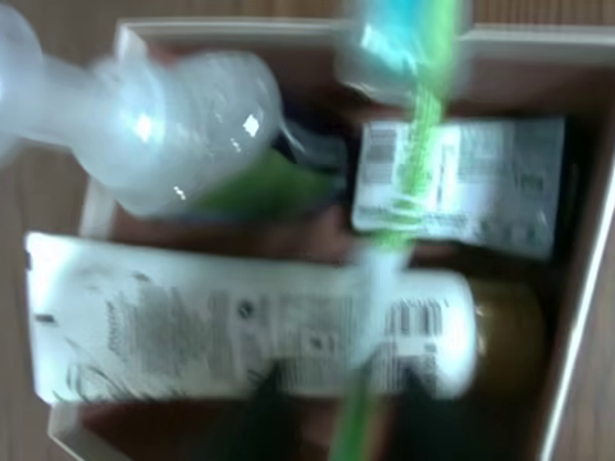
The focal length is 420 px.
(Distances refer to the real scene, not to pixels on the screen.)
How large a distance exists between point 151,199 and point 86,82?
4.2 cm

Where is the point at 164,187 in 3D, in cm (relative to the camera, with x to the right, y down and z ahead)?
(-4.7, -1.4, 14.1)

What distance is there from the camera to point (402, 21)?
12.0 centimetres

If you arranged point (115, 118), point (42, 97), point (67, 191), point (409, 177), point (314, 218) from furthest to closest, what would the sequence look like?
point (67, 191) → point (314, 218) → point (409, 177) → point (115, 118) → point (42, 97)

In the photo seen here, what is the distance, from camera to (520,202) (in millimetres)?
161

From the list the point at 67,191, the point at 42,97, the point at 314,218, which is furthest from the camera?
the point at 67,191

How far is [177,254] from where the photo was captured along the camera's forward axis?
0.571 ft

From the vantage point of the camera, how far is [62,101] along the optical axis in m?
0.109

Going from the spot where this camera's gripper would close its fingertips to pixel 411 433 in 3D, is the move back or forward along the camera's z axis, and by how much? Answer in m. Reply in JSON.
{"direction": "back", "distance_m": 0.031}

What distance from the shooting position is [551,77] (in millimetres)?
121

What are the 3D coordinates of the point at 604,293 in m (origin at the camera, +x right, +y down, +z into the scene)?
(0.128, 0.027, 0.171)

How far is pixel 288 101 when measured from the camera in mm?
160

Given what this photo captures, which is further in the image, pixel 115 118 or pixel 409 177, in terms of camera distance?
pixel 409 177

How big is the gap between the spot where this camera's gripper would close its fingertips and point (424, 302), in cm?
7.1

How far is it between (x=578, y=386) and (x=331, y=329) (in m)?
0.114

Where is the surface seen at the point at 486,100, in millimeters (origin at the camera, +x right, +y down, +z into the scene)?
(70, -51, 158)

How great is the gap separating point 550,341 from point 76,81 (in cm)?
17.9

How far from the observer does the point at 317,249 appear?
234 mm

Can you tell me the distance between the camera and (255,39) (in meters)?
0.154

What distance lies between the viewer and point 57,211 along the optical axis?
0.358 meters

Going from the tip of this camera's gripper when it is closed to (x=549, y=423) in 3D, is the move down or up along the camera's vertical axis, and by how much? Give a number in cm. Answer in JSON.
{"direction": "down", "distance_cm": 2.1}

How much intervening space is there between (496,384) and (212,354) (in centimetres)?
11.0

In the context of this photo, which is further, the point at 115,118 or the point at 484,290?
the point at 484,290

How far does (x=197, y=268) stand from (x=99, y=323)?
5.2 centimetres

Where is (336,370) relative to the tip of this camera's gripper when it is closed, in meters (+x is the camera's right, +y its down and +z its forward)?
(0.006, 0.020, 0.063)

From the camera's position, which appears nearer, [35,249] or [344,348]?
[344,348]

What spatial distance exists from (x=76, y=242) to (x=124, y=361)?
0.181ft
